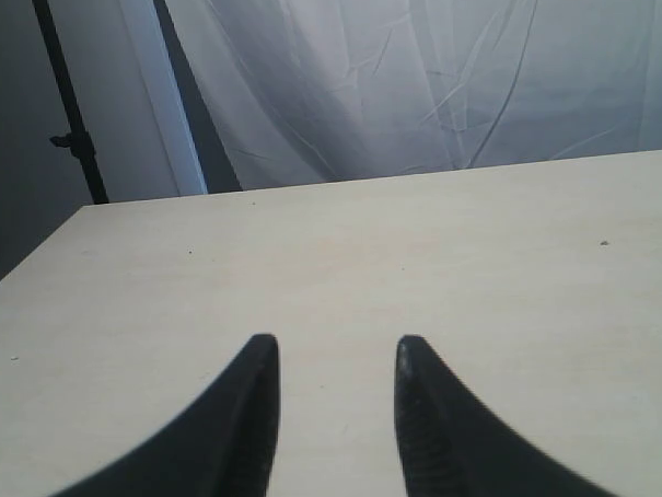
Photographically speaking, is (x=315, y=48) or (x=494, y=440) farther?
(x=315, y=48)

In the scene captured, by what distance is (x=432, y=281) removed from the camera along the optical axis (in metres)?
0.47

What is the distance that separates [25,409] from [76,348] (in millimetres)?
66

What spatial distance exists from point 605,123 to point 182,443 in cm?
83.2

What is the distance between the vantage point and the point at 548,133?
0.78 m

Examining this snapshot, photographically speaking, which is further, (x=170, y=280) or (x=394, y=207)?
(x=394, y=207)

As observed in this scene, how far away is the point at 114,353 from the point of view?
44.6cm

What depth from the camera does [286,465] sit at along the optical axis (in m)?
0.33

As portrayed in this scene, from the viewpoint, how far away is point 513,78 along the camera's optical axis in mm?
744

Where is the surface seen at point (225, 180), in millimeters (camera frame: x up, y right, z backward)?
(130, -200, -1023)

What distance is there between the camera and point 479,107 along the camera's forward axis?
2.529 feet

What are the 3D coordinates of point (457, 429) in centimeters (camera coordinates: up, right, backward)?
(-2.7, 1.9, -8.1)

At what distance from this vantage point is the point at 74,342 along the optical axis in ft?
1.53

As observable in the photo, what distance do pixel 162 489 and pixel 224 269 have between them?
1.571 feet

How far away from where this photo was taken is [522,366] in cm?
37.2

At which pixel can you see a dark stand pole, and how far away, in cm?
[67, 100], 75.1 cm

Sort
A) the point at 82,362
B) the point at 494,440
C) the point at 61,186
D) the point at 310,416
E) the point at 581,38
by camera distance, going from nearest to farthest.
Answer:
the point at 494,440 < the point at 310,416 < the point at 82,362 < the point at 581,38 < the point at 61,186

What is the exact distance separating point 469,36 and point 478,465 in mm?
740
